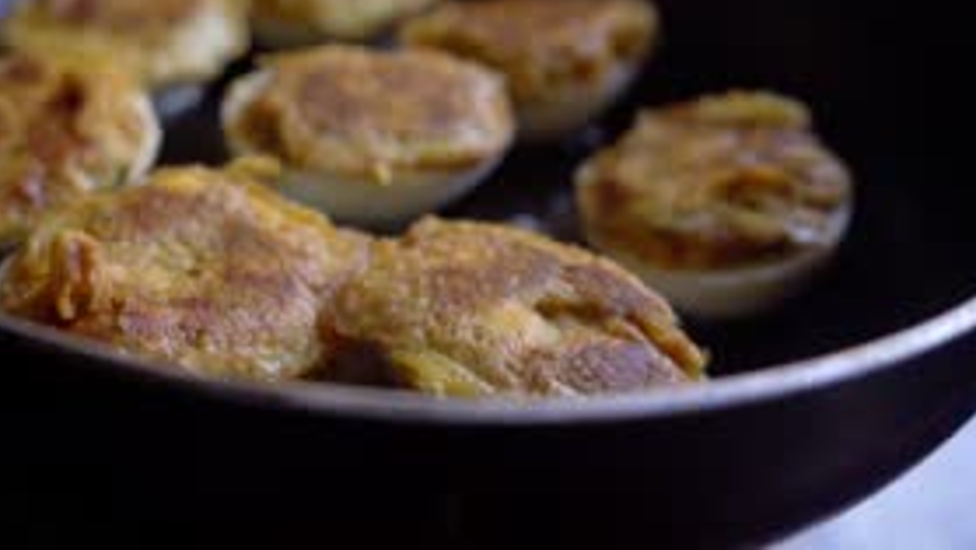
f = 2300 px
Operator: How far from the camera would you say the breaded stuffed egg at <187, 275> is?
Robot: Around 41.5 centimetres
